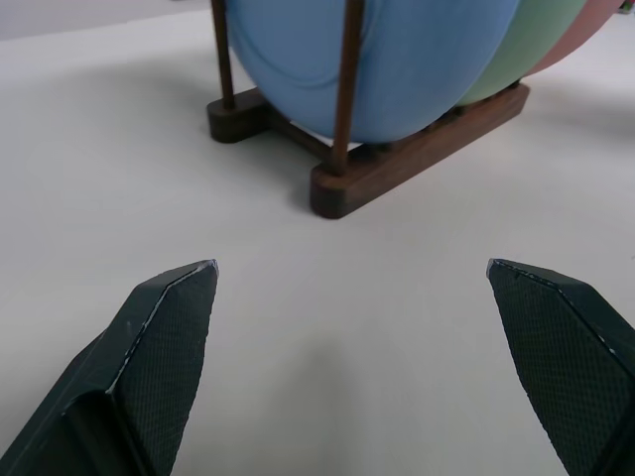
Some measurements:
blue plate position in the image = (387, 59)
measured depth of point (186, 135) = 24.2 cm
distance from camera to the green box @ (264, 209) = not found
